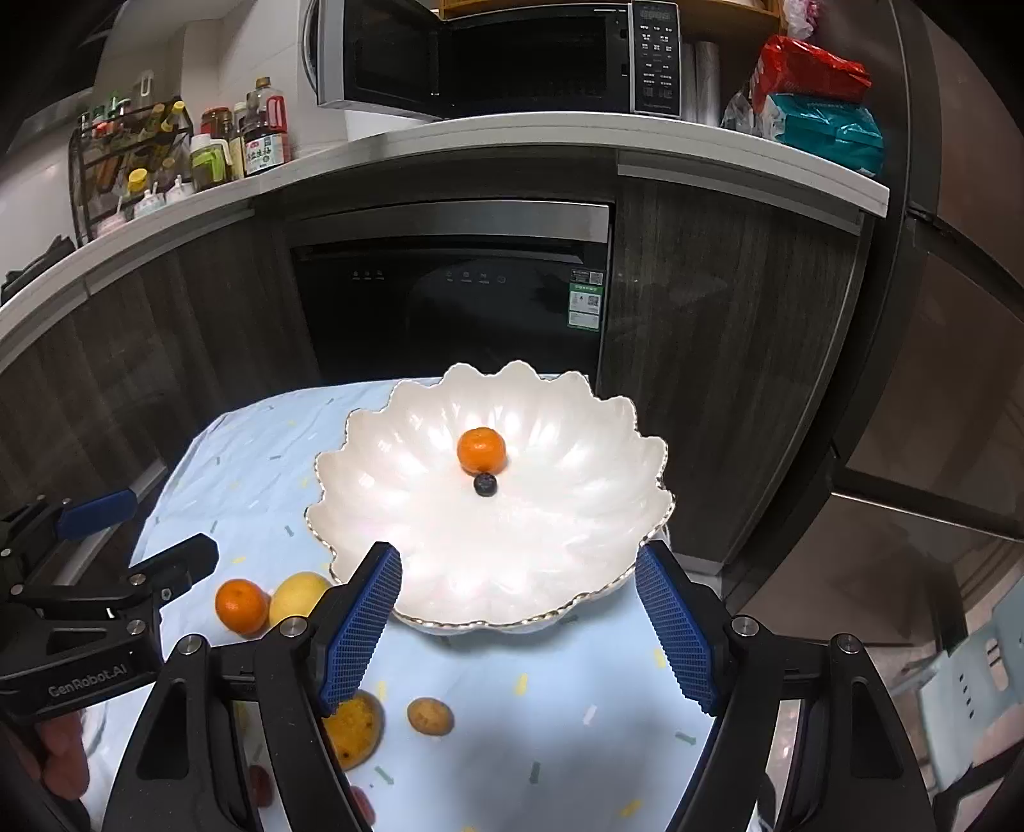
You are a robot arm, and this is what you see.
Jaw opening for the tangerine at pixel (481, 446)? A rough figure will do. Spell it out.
Forty-four millimetres.

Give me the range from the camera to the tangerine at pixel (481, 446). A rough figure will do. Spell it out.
Three hundred fifty-five millimetres.

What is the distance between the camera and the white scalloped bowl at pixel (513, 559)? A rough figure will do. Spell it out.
Three hundred millimetres.

